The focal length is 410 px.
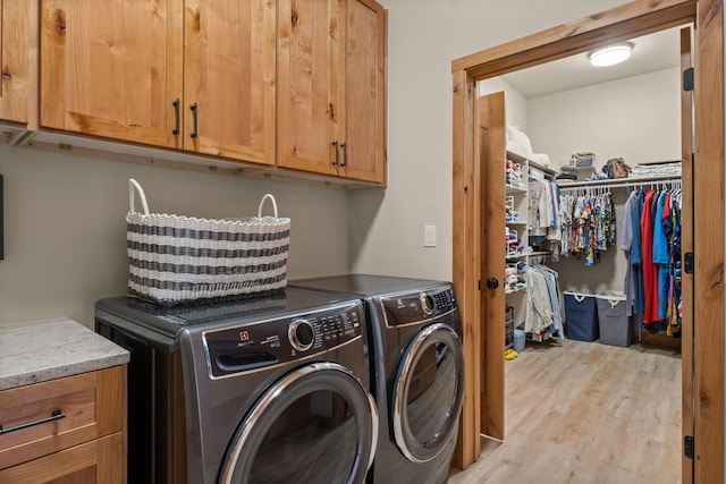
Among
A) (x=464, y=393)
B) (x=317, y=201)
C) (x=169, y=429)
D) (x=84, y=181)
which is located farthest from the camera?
(x=317, y=201)

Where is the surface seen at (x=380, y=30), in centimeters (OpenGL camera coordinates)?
(10, 119, -228)

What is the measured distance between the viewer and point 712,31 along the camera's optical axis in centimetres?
138

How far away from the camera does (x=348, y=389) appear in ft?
4.31

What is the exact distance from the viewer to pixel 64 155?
4.84 ft

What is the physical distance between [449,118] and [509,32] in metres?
0.45

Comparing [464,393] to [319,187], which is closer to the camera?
[464,393]

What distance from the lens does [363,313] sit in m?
1.49

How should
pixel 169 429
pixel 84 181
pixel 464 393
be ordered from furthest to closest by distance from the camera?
pixel 464 393 > pixel 84 181 > pixel 169 429

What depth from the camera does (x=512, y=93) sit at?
474cm

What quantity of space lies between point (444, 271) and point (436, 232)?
21cm

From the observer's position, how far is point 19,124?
112 centimetres

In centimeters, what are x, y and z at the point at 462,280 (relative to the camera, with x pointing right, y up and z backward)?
(49, -19, -201)

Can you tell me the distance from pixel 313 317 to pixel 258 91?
3.24 feet

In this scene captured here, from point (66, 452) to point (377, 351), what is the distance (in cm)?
93

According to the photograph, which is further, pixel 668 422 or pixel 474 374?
pixel 668 422

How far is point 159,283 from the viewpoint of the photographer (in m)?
1.32

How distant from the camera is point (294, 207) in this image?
7.35 ft

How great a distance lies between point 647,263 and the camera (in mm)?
3881

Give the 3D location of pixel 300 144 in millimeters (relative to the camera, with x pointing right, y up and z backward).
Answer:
(-287, 445, -1850)

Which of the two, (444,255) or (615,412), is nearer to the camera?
(444,255)

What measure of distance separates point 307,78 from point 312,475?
1.61 m

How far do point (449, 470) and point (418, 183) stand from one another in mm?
1468
